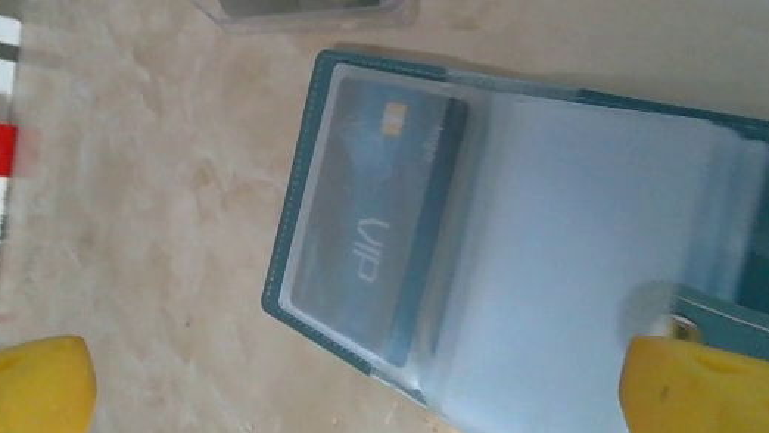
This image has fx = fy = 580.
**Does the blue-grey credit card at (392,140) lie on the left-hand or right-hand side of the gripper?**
right

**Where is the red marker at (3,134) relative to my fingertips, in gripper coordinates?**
left 254 mm, down 100 mm, forward 312 mm

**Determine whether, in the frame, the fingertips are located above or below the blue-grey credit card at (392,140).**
below

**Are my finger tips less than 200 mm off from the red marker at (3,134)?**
nope

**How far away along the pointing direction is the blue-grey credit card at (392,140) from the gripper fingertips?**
roughly 103 mm

